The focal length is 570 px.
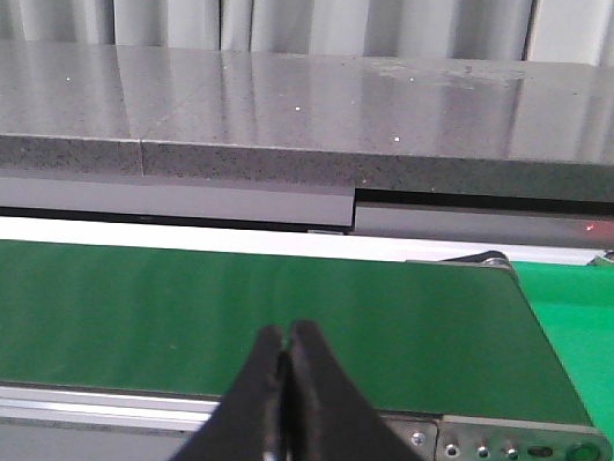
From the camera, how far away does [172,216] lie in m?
0.617

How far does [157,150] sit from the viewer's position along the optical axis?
1.862 ft

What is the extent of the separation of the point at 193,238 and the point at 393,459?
0.530 metres

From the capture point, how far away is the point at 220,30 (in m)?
1.117

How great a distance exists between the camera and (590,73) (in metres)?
1.025

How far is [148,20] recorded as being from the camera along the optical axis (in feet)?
3.673

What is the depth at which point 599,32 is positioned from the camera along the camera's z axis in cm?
108.7

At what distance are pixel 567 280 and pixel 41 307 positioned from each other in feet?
1.352

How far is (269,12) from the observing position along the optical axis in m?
1.083

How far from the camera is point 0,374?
29.5 cm

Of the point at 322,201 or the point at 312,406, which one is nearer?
the point at 312,406

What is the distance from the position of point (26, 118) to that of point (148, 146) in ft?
0.523

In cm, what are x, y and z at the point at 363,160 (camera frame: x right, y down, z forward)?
(5.6, -7.0, 56.5)

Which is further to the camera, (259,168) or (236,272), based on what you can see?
(259,168)

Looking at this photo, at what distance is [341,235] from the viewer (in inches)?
24.47

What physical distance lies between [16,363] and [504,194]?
45.6 cm

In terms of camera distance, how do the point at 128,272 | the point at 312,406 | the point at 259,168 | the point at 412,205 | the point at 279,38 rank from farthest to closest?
1. the point at 279,38
2. the point at 412,205
3. the point at 259,168
4. the point at 128,272
5. the point at 312,406

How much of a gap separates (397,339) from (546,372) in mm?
80

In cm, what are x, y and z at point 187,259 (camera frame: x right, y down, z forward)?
(-8.6, 2.1, 40.9)

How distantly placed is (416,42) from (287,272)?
2.789ft

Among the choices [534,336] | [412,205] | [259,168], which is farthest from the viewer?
[412,205]

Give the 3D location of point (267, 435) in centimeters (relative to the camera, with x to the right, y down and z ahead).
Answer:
(-0.5, 2.7, 7.5)

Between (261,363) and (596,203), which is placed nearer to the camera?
(261,363)
